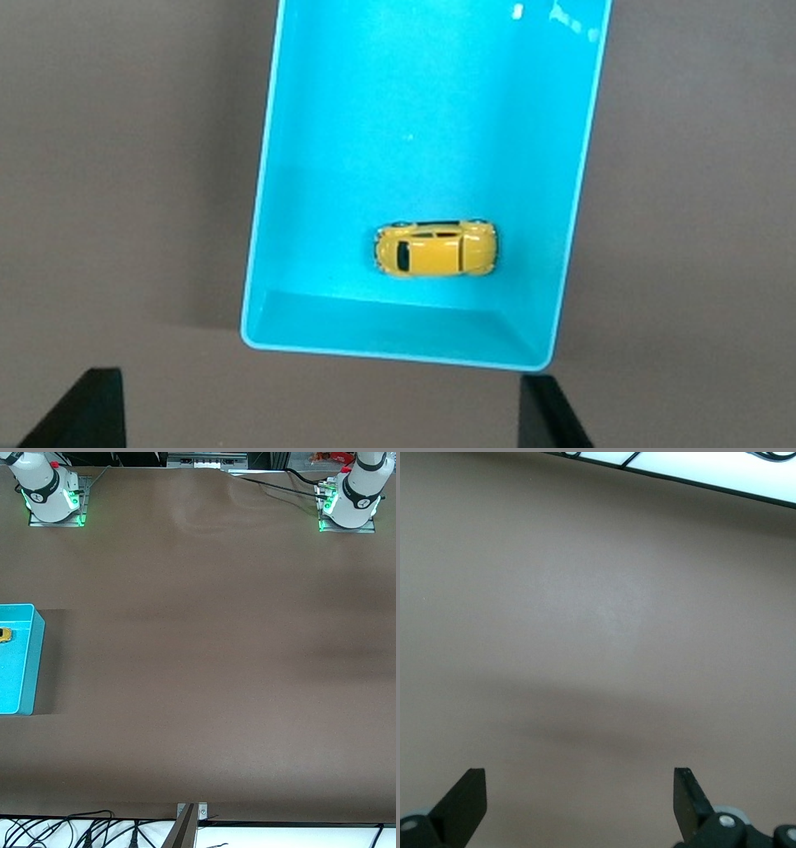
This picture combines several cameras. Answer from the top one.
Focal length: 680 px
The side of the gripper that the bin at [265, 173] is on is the left.
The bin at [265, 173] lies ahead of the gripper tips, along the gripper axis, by thirty-two centimetres.
